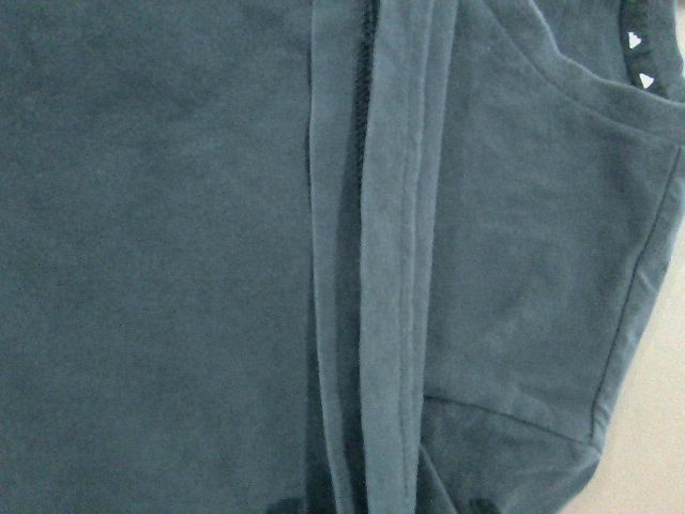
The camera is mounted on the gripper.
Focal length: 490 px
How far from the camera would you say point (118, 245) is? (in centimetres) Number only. 15.8
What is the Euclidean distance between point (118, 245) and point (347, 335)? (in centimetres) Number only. 8.0
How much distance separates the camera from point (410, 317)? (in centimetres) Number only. 17.3
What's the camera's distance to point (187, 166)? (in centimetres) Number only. 16.6
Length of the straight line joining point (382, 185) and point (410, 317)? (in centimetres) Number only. 4.7
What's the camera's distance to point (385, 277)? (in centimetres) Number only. 17.2
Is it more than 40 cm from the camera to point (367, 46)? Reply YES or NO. NO
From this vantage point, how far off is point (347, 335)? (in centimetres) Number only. 16.8
